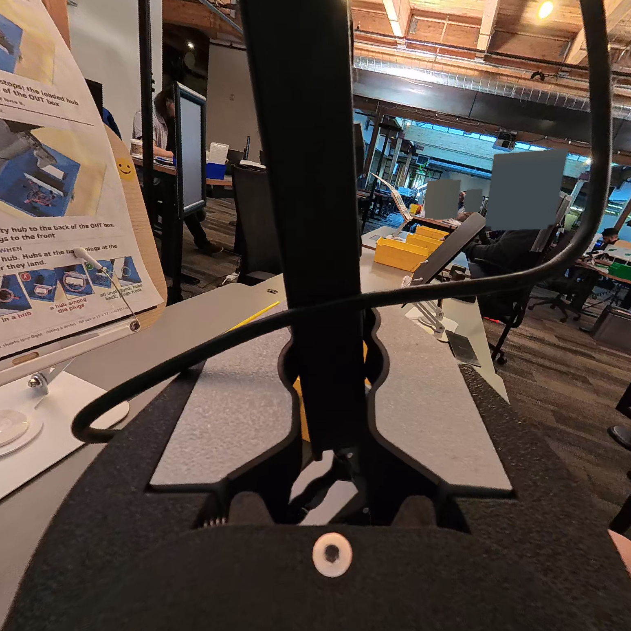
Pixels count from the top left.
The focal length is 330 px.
I'd like the distance from the camera to the long black hub located at x=304, y=146. Round it. 3 inches.
Pick the nearer of the stand located at x=29, y=187 and the spot at pixel x=451, y=237. The stand located at x=29, y=187.
Give the depth of the spot at pixel x=600, y=251 relative to the camera. Round it. 168 inches.
How far would I have to move to get from the spot at pixel x=70, y=237 to the long black hub located at x=304, y=146 in a straight line? Round it. 14 inches.
